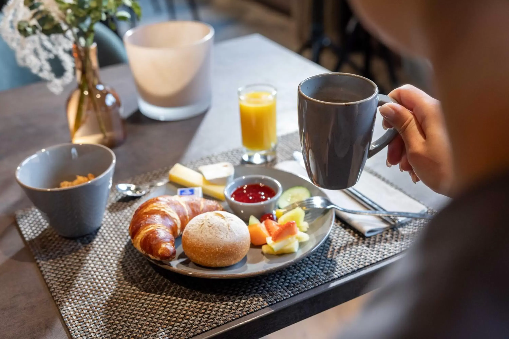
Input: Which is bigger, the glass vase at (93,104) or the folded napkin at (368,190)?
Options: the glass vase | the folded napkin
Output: the folded napkin
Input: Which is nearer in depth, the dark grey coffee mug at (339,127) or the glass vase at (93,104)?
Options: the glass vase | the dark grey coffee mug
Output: the dark grey coffee mug
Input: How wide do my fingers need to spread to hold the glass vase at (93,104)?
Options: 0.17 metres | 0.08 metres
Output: 0.08 metres
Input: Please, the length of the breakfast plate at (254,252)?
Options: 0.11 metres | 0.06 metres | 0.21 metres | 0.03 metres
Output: 0.21 metres
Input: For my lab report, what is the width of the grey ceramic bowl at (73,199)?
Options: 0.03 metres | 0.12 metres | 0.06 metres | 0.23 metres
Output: 0.12 metres
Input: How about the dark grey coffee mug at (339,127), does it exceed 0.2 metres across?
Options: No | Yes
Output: No
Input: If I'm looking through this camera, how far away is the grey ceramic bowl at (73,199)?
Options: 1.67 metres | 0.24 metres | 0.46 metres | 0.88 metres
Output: 0.88 metres
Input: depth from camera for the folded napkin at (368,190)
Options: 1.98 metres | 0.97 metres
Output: 0.97 metres
